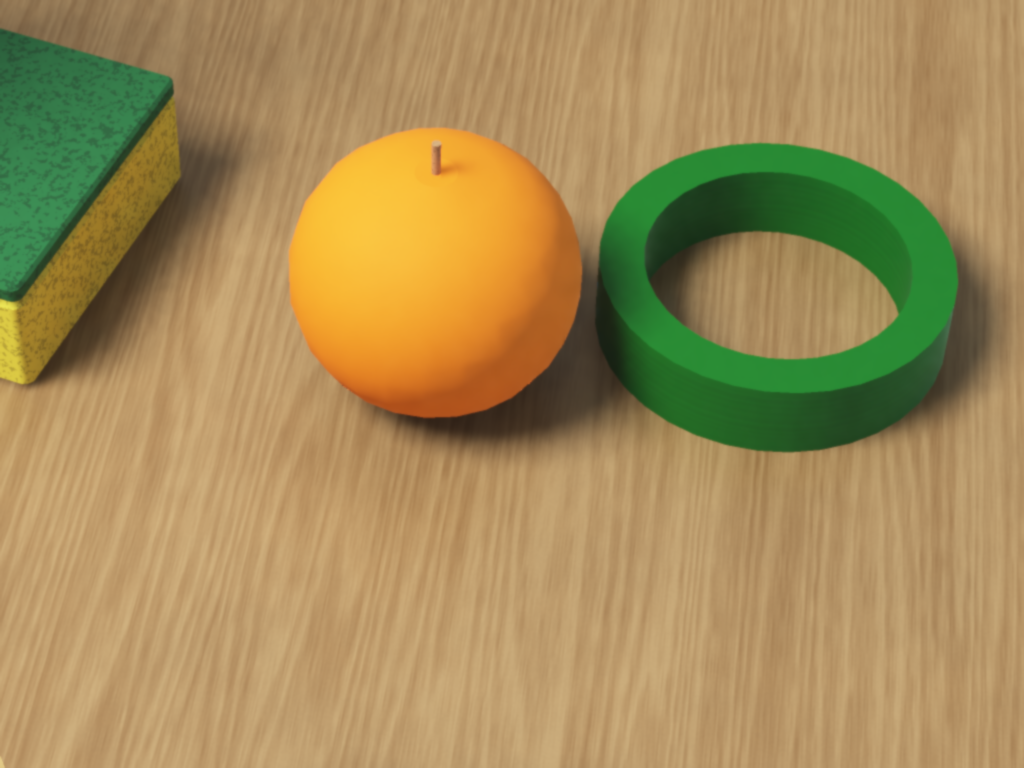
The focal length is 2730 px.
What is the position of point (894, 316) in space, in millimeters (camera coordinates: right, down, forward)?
(111, -20, 793)

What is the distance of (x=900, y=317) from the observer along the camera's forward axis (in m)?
0.76

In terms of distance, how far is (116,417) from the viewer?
758 mm

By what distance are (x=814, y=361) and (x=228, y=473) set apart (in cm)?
16.3

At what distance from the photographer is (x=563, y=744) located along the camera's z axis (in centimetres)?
68.6

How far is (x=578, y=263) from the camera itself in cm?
74.0

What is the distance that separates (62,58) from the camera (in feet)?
2.63

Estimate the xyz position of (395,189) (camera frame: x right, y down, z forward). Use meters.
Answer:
(-0.031, -0.051, 0.718)

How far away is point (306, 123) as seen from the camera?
0.84m

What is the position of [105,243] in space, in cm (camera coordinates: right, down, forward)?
(-11.6, -4.0, 78.3)

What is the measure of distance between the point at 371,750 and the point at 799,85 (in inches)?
11.33

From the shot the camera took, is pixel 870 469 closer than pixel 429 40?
Yes

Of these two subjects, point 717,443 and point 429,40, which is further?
point 429,40

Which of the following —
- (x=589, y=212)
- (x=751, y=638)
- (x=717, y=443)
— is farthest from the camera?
(x=589, y=212)

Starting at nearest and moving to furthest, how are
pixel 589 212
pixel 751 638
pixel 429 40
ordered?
pixel 751 638, pixel 589 212, pixel 429 40

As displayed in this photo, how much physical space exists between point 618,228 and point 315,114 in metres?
0.12

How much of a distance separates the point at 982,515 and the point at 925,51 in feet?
0.64

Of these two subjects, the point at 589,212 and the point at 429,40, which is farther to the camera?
the point at 429,40

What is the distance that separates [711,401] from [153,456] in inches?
6.04

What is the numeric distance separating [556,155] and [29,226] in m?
0.17

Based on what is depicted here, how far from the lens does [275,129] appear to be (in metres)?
0.84

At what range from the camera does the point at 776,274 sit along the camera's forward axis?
0.80 meters

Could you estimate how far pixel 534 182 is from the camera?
73.1cm
